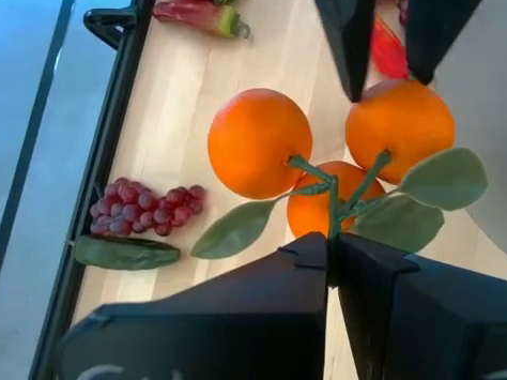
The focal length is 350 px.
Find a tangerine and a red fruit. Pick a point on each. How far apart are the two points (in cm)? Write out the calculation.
Tangerine: at (259, 134), depth ~ 13.6 cm
Red fruit: at (164, 229), depth ~ 37.8 cm
Gap in the image plane ~ 14.9 cm
Depth gap = 37.8 - 13.6 = 24.2 cm
Straight-line distance = sqrt(gap in the image plane**2 + depth gap**2) = sqrt(14.9**2 + 24.2**2) = 28.4 cm
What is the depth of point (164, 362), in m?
0.039
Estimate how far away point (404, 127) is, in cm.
13.9
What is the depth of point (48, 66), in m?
1.556
